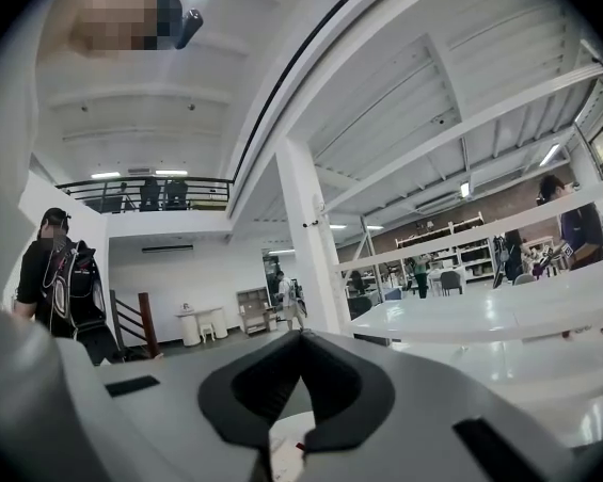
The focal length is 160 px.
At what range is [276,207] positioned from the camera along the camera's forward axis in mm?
3357

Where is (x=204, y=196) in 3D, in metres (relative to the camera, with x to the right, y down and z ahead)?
(-2.482, -1.165, 3.738)

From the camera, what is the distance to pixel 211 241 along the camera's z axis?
4.137m

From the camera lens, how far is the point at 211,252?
4063 millimetres

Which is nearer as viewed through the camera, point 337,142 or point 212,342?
point 337,142

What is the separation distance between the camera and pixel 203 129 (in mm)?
4283

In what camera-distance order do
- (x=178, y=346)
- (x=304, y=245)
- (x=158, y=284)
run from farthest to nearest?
(x=158, y=284) → (x=178, y=346) → (x=304, y=245)

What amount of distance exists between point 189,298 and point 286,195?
12.709 ft

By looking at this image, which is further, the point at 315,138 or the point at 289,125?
the point at 315,138

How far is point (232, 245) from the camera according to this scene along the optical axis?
4402mm

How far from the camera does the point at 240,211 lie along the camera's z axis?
2676 millimetres

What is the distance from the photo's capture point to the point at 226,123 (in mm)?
4219

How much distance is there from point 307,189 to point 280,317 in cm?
474.5

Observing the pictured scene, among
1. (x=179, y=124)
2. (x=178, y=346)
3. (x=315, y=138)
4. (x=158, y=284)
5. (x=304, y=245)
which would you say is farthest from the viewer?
(x=179, y=124)

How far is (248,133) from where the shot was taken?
146.56 inches

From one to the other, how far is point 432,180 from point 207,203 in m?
4.036

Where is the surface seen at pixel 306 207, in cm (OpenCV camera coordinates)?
(4.0, -25.2, 119.8)

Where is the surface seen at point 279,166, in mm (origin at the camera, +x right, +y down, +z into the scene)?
(-208, -697, 1444)

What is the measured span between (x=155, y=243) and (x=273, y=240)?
3.547 meters

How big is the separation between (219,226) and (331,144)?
263.4 centimetres

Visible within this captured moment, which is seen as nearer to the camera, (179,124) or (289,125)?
(289,125)

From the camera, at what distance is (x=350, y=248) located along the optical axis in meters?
5.636

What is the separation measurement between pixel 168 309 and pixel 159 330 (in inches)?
22.35
